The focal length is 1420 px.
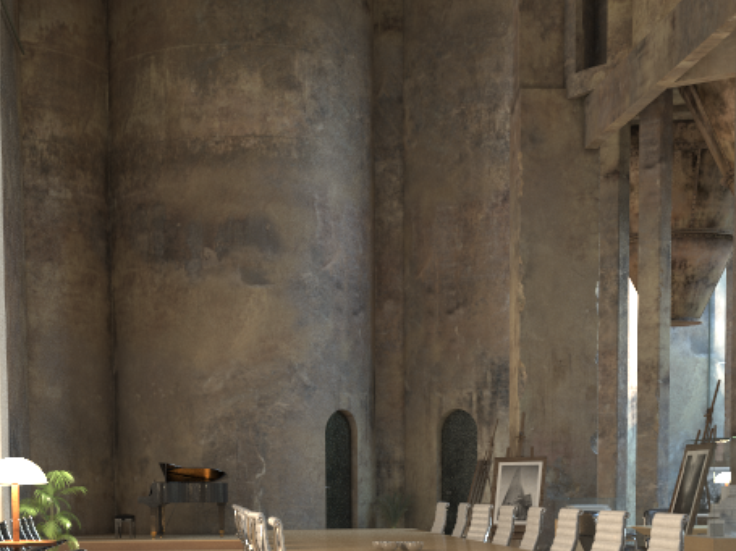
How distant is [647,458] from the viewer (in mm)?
18823

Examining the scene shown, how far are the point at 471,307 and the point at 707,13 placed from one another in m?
11.7

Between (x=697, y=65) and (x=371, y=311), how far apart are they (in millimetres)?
11654

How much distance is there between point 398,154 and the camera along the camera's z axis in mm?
28563

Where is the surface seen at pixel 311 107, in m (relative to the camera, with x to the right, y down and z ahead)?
(-1.03, -2.91, 26.76)

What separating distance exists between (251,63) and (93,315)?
5296mm

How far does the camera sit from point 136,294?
2655cm

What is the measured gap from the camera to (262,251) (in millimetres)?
26007

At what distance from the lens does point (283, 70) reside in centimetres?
2660

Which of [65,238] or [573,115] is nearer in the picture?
[573,115]

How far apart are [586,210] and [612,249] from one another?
124 cm

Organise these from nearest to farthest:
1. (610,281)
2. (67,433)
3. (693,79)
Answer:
(693,79) < (610,281) < (67,433)

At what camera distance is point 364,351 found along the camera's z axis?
27213mm

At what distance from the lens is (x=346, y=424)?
1054 inches

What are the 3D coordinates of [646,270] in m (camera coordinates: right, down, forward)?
(3.63, -0.03, 19.22)

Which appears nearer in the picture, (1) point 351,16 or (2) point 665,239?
(2) point 665,239

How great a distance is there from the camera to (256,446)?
2546 centimetres

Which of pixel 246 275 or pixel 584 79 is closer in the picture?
pixel 584 79

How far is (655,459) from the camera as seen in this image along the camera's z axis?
18.8 metres

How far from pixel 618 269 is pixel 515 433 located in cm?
296

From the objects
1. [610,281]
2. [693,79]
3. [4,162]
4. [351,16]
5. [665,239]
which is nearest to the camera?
[693,79]

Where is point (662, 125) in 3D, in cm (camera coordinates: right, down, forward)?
(377, -185, 1938)

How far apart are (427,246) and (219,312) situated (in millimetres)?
4324
